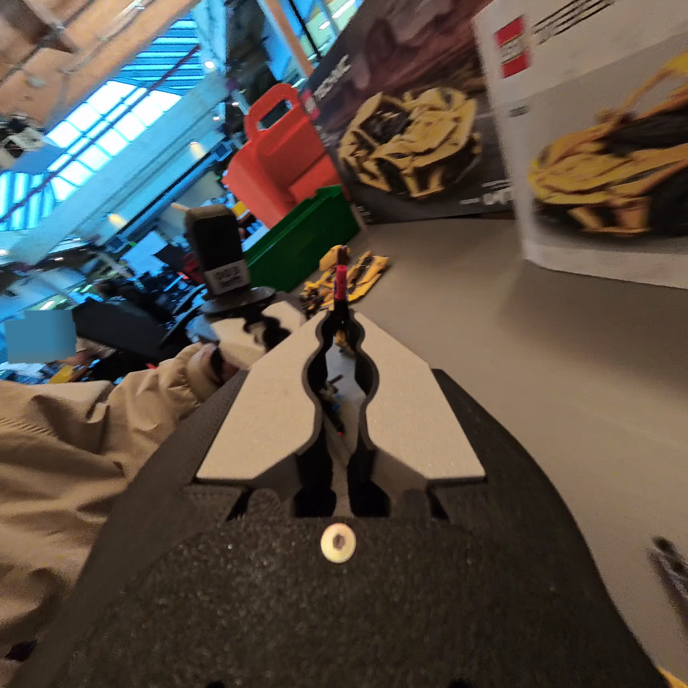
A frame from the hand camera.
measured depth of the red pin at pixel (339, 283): 13.5 cm.
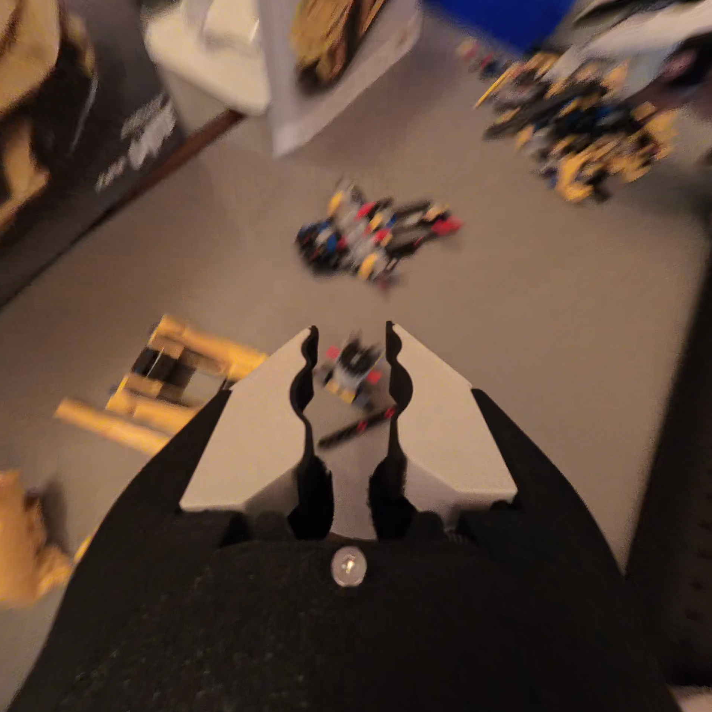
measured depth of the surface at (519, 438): 7.8 cm.
